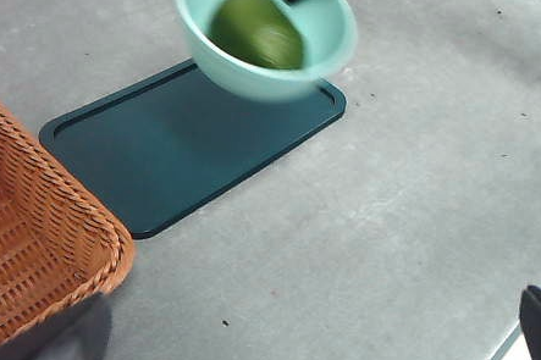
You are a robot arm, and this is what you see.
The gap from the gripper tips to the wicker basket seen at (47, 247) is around 36.9 cm.
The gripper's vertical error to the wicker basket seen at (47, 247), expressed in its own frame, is 13.3 cm down.
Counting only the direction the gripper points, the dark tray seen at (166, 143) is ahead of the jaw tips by 39.0 cm.
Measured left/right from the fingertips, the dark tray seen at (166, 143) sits 14.3 cm to the left.
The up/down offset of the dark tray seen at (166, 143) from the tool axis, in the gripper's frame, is 8.6 cm down.
